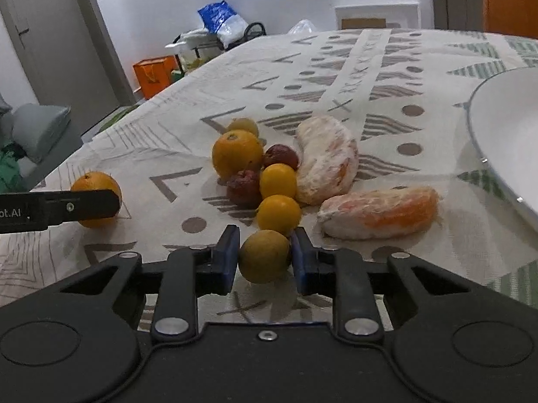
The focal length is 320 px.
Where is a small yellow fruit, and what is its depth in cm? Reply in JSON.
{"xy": [278, 212], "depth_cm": 17.4}
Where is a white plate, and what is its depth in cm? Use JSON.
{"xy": [536, 125], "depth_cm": 18.2}
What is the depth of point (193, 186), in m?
0.245
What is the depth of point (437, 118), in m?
0.233
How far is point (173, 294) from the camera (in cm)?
6.8
